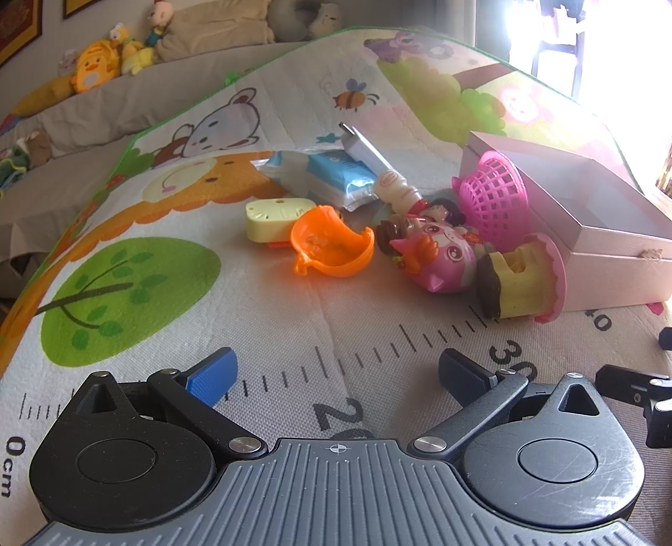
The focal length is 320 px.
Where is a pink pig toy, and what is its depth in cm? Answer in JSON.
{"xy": [437, 256], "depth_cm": 17.4}
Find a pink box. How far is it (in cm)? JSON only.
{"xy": [596, 241], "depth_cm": 14.9}
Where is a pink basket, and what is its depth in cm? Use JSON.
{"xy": [493, 196], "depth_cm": 19.0}
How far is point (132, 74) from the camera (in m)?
0.872
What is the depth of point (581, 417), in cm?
5.3
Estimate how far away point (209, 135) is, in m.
0.574
